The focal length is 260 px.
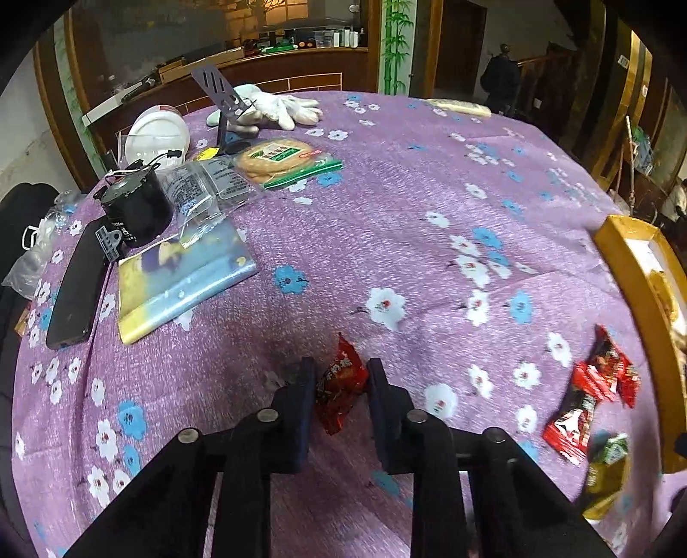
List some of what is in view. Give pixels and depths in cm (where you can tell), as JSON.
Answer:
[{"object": "small red snack packet", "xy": [341, 384], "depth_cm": 11.1}, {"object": "yellow-rimmed tray", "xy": [631, 274]}, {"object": "purple flowered tablecloth", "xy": [386, 223], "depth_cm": 18.7}]

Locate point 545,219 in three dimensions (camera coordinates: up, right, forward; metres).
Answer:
(0.081, 0.219, 0.209)

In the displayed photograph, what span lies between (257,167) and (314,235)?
0.100 meters

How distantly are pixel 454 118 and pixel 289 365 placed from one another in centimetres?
45.5

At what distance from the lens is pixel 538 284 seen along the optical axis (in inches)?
6.06

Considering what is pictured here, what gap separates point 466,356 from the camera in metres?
0.130

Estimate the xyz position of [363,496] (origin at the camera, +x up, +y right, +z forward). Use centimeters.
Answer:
(-9.1, 1.1, 9.5)

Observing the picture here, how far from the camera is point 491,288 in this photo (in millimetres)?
145

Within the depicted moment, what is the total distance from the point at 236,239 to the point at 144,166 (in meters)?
0.121

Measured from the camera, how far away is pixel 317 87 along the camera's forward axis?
0.756 m

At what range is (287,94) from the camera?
36.4 cm

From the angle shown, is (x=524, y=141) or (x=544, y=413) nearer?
(x=544, y=413)

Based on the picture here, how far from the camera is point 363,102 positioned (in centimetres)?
34.3

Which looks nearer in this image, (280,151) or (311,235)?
(311,235)

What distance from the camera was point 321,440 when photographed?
11.0 centimetres

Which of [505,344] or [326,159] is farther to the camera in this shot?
[326,159]

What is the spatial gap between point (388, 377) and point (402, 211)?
0.428 ft

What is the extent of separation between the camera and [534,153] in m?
0.306
